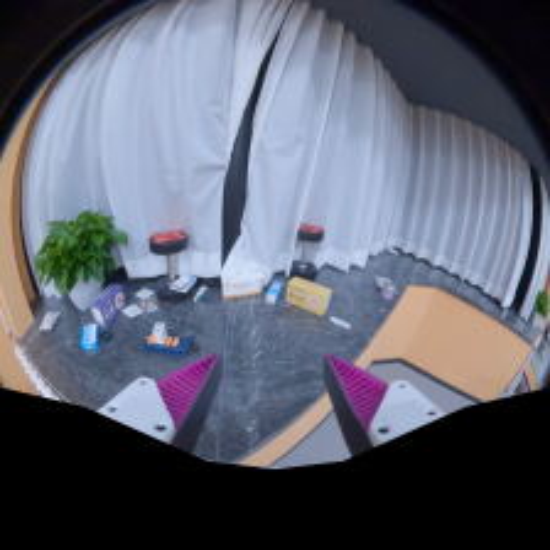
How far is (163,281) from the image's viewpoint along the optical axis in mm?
858

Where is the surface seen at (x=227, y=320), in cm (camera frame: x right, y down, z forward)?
(-17.8, 17.1, 77.1)

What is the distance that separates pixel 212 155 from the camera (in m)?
0.643

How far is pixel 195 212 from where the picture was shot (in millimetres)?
736

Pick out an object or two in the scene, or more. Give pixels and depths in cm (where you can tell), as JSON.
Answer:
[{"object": "wooden tabletop", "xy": [443, 340], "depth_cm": 132.8}, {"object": "grey floor", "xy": [259, 344], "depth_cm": 68.1}, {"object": "potted plant", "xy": [82, 246]}]

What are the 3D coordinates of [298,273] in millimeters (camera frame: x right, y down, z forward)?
(120, -2, 1116)

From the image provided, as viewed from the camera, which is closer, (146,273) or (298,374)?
(298,374)

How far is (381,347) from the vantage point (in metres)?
1.563

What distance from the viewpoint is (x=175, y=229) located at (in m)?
0.808

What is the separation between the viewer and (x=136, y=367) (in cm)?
50.0

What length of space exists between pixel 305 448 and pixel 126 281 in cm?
138.2

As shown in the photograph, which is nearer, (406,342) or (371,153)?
(371,153)

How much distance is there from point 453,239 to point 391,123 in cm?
115.2

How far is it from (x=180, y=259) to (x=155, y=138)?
0.525 metres

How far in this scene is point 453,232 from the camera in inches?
54.86

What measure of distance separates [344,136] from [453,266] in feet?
5.129

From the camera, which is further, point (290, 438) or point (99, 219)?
point (290, 438)

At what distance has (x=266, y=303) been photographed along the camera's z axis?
2.960 ft
